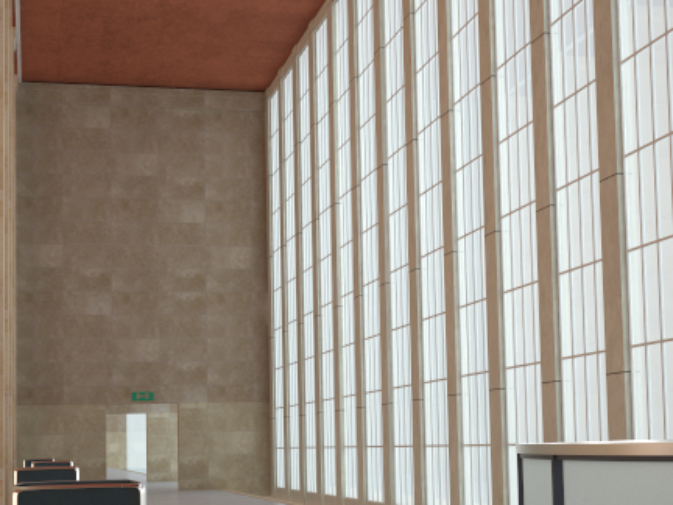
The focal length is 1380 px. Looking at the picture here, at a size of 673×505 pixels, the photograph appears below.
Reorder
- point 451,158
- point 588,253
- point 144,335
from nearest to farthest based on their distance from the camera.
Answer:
point 588,253
point 451,158
point 144,335

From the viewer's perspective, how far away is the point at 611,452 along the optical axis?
9.16 metres

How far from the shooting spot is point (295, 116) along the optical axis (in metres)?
54.3

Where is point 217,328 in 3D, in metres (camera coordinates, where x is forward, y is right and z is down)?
(59.63, -5.12, 3.28)

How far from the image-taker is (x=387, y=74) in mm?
40859

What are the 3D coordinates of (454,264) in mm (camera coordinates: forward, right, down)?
(33656, 2883, 293)

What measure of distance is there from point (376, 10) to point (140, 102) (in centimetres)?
2079

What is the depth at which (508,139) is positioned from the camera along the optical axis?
3023 centimetres

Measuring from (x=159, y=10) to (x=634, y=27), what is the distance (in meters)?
28.8

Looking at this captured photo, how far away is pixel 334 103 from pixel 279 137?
1056 centimetres

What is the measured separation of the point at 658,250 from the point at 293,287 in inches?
1301

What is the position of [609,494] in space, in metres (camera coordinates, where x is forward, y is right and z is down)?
(9.30, 1.87, 1.66)

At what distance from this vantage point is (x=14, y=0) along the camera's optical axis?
48.8 meters

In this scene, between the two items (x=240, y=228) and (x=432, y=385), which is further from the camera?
(x=240, y=228)

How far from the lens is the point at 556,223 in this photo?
2730 centimetres

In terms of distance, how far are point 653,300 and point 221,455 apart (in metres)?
38.1

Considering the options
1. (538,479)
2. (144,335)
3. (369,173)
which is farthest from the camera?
(144,335)

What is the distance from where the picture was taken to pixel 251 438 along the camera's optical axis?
59.3 metres

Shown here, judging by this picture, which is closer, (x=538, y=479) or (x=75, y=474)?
(x=538, y=479)

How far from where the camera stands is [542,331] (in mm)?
27626

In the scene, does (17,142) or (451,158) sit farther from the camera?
(17,142)

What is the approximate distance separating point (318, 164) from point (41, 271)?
14.8 meters

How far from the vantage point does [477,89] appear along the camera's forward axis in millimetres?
32455
